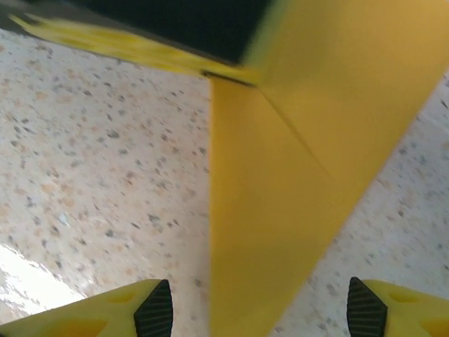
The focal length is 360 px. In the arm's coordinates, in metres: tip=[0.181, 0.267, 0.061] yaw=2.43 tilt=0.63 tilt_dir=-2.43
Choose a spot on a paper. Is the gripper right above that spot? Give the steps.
Paper: at (371, 36)
Where the gripper would land: (246, 272)
Offset right in the picture ≈ 0.054 m
Offset up in the picture ≈ 0.098 m
Picture right, in the arm's axes = (cos(yaw), sin(yaw)) = (cos(2.43), sin(2.43)) = (-0.757, 0.653)
Picture up, in the arm's axes = (-sin(yaw), cos(yaw)) = (-0.653, -0.757)
Move = offset right · picture right + offset up · picture up = 0.054 · (-0.757, 0.653) + 0.098 · (-0.653, -0.757) = (-0.105, -0.039) m
Target = tip + move = (0.181, 0.267) + (-0.105, -0.039) = (0.076, 0.228) m
Distance to move = √((-0.105)² + (-0.039)²) = 0.112 m
Lined up (within 0.02 m)? 0.112 ≥ 0.02, so no
